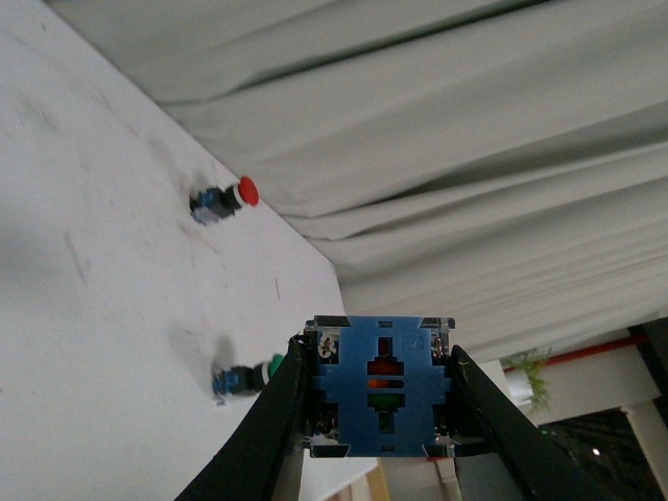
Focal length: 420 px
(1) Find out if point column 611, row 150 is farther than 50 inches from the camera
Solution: nope
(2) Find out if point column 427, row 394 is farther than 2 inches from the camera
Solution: yep
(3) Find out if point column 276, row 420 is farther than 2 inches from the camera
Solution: yep
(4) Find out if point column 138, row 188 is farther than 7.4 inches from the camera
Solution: yep
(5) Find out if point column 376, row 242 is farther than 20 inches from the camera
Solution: yep
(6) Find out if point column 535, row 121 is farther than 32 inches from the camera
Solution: nope
